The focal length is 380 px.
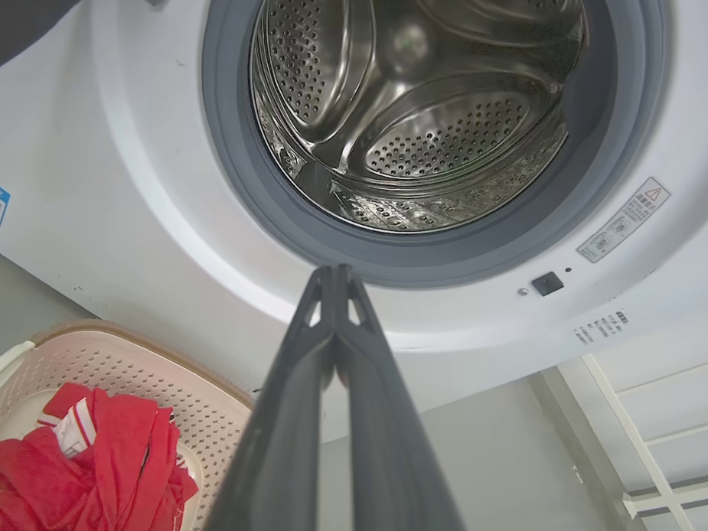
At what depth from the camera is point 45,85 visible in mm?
295

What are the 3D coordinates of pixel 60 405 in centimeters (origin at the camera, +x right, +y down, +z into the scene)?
(-32.4, 15.5, 40.4)

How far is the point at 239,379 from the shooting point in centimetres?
52.3

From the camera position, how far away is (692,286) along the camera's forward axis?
0.329 metres

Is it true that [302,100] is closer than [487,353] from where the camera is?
No

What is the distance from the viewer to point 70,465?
0.355 m

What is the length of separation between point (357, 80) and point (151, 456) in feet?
2.003

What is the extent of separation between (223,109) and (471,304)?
0.305 meters

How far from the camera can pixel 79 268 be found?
1.417 feet

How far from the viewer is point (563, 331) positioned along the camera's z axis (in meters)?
0.383

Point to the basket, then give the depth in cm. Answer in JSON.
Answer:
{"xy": [108, 356], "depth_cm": 40.4}

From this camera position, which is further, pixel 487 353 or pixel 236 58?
pixel 487 353

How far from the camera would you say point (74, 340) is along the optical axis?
1.206 feet

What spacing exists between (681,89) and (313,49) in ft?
1.730

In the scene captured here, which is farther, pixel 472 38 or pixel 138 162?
pixel 472 38

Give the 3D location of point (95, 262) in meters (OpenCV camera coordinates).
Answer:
(-0.296, -0.004, 0.420)

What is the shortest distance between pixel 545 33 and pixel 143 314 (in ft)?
2.255

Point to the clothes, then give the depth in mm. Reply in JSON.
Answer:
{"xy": [93, 470], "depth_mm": 356}

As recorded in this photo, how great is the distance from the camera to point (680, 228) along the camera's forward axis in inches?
12.09
